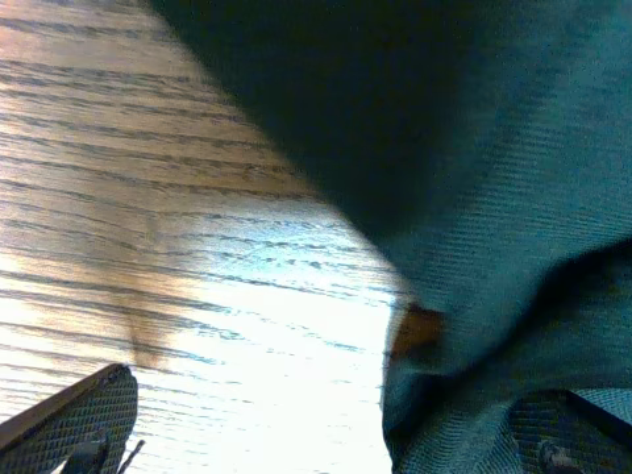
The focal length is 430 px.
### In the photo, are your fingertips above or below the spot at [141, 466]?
above

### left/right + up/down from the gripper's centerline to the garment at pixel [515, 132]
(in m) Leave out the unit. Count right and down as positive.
0.033, -0.056

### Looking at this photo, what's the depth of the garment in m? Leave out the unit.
0.074

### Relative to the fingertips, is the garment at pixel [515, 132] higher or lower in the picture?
higher

